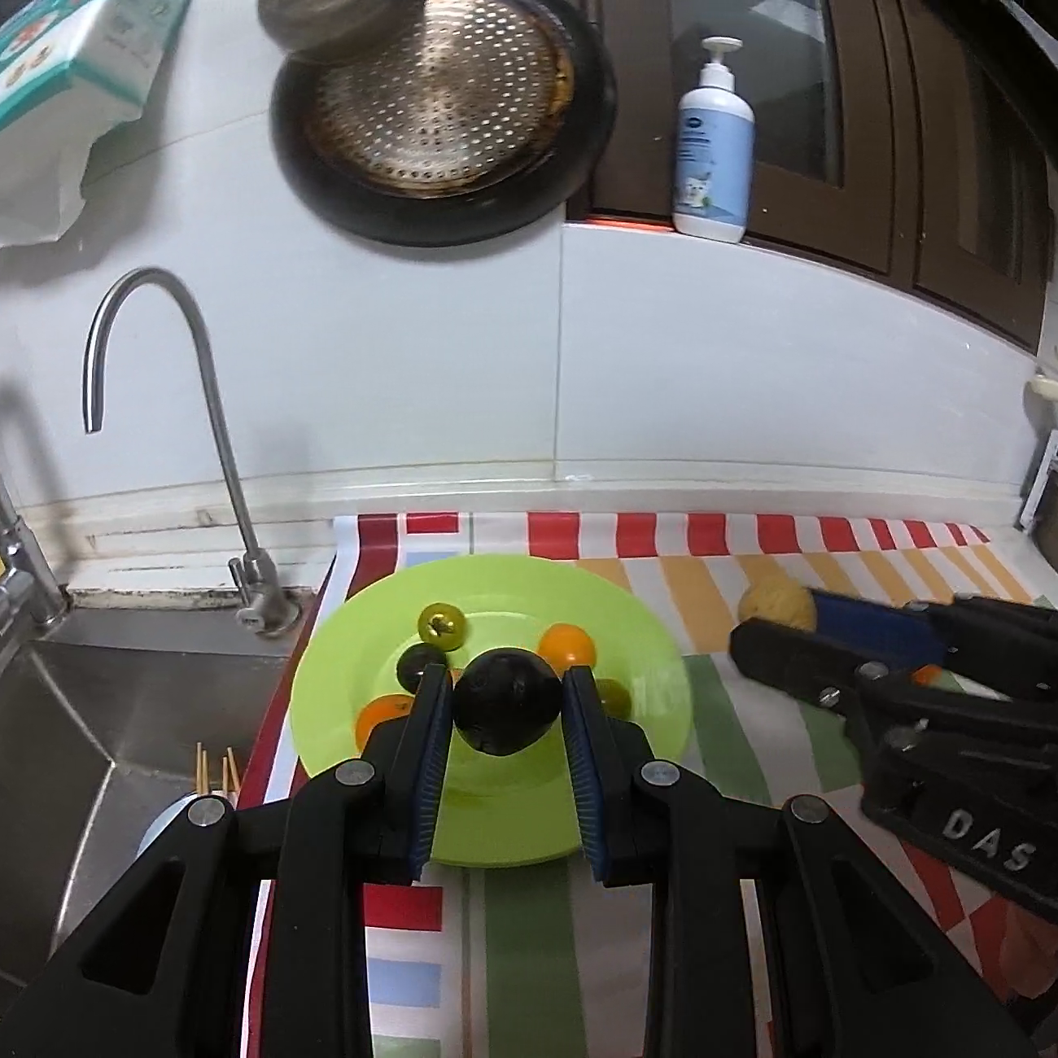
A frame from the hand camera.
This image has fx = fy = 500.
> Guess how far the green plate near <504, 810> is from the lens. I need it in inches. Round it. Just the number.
8
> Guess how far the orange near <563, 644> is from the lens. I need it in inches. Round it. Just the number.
11
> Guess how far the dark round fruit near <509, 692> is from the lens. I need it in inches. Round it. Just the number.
4
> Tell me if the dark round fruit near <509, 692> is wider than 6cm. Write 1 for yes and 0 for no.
0
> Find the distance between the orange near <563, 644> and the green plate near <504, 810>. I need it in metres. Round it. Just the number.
0.10
